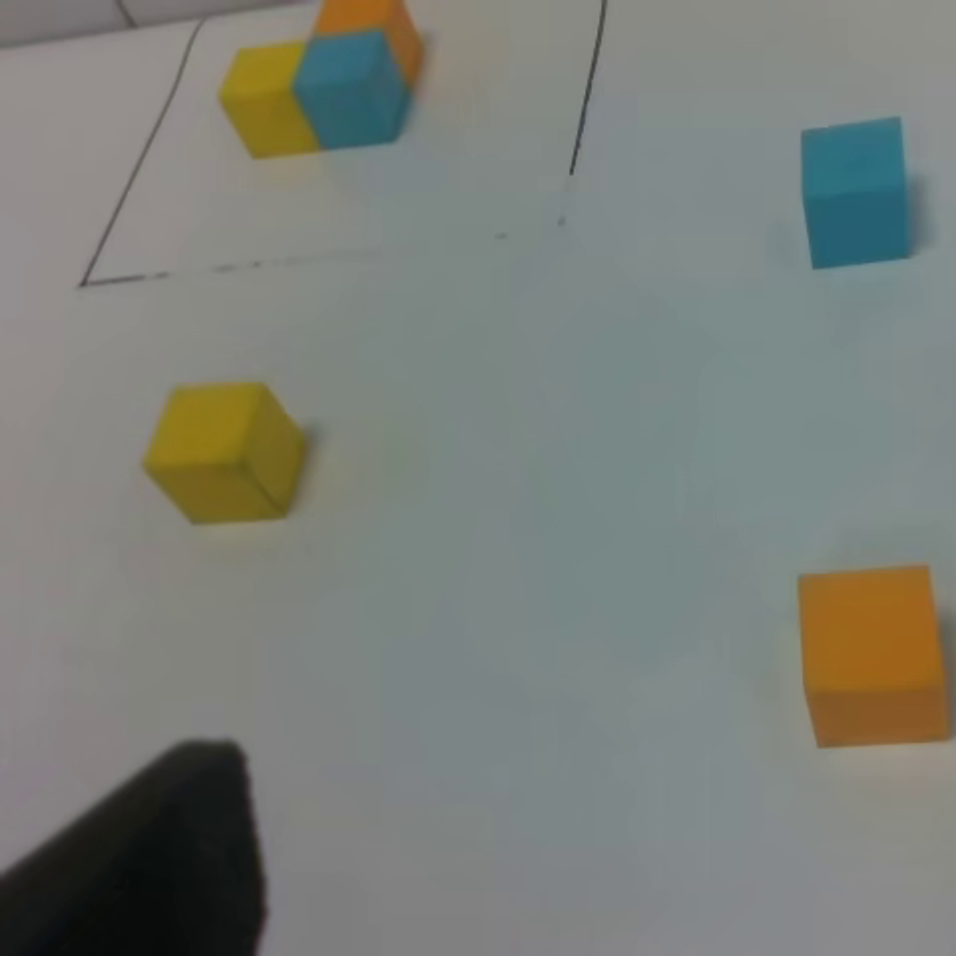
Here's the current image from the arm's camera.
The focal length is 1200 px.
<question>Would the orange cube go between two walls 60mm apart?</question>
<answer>yes</answer>
